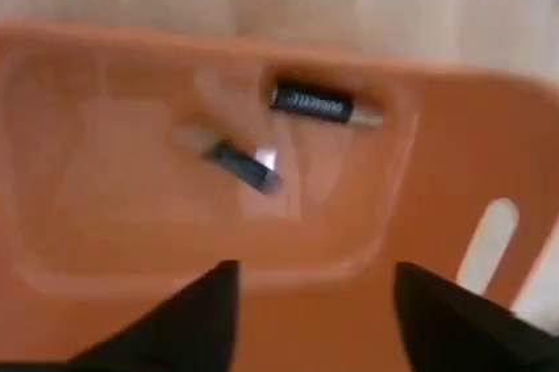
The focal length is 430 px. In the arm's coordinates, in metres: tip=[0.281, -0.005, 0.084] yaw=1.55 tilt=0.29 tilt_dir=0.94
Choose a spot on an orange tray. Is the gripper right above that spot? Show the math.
Orange tray: at (59, 214)
Spot straight below the gripper: (256, 146)
Gap right in the image ~ -0.085 m
Gap up in the image ~ -0.022 m
Image right, in the arm's axes = (cos(yaw), sin(yaw)) = (cos(1.55), sin(1.55)) = (0.021, 1.000)
Image up, in the arm's axes = (-sin(yaw), cos(yaw)) = (-1.000, 0.021)
Move = gap right * image right + gap up * image up = -0.085 * (0.021, 1.000) + (-0.022) * (-1.000, 0.021) = (0.020, -0.085) m
Goal = tip + move = (0.281, -0.005) + (0.020, -0.085) = (0.301, -0.090) m
Distance to move = sqrt(0.020**2 + (-0.085)**2) = 0.087 m
Lined up (within 0.02 m)? 0.087 >= 0.02, so no
